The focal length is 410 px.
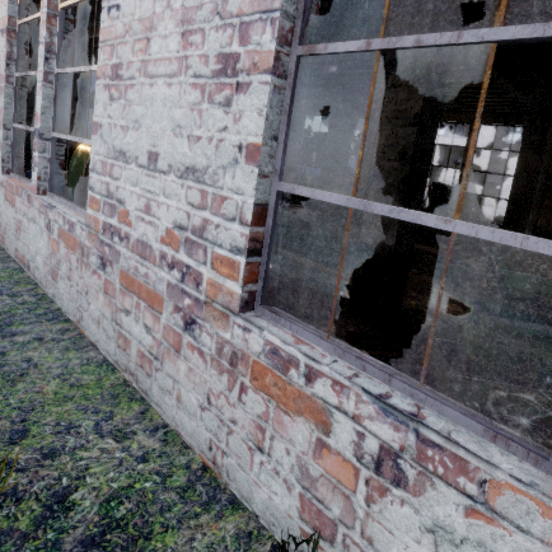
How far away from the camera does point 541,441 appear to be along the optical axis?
8.51 feet

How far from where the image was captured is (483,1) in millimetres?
5099

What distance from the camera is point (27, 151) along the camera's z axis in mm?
12740

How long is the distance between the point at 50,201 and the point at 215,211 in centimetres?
351

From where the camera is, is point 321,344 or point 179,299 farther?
point 179,299

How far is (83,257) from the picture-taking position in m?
4.41

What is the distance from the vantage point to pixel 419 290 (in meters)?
7.39

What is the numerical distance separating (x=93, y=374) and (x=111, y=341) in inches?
12.5

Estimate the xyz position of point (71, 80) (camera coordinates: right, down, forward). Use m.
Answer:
(-6.36, -6.17, 12.78)

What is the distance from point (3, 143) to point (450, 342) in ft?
23.7

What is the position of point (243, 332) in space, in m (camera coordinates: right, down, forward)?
(-0.18, 0.33, 2.56)

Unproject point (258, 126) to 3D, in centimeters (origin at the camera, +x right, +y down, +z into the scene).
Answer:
(-9, -87, 229)

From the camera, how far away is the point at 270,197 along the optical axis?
245cm

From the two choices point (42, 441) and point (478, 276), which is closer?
point (42, 441)

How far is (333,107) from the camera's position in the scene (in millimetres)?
12635

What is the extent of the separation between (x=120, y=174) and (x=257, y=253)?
6.08 feet

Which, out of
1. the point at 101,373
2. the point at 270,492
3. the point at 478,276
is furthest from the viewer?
the point at 478,276

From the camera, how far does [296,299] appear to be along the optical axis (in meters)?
5.94

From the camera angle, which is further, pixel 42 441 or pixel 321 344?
pixel 42 441

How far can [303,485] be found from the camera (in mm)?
2291

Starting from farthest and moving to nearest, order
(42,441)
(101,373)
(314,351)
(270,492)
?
(101,373)
(42,441)
(270,492)
(314,351)

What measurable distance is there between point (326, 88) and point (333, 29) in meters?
4.59

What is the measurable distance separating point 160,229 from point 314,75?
10.2m
